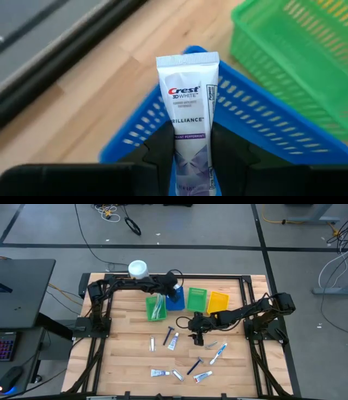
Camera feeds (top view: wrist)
depth to the spot at x=274, y=93 ... 6.6 inches
measured depth of the blue perforated plastic bin seen at x=261, y=120 ... 6.1 inches
the spot at x=57, y=62 depth value ... 6.8 inches
depth to the spot at x=293, y=52 ... 7.8 inches
